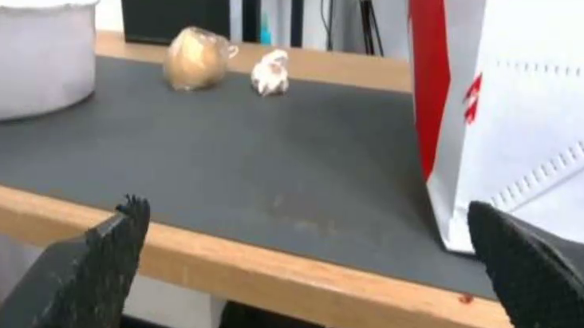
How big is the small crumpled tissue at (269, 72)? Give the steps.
Actual size ≈ 5.4 cm
Endpoints: (250, 73), (288, 72)
Size in pixels = √((288 − 250)² + (73 − 72)²) = 38 px
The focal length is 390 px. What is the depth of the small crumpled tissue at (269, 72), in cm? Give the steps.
Distance from the camera = focal length × actual size / size in pixels = 390 × 5.4 / 38 = 55.4 cm
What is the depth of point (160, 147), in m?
0.411
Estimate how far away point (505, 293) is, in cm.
10.7
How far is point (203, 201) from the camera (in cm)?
32.7
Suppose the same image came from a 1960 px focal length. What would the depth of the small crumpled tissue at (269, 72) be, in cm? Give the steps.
Distance from the camera = focal length × actual size / size in pixels = 1960 × 5.4 / 38 = 278.5 cm
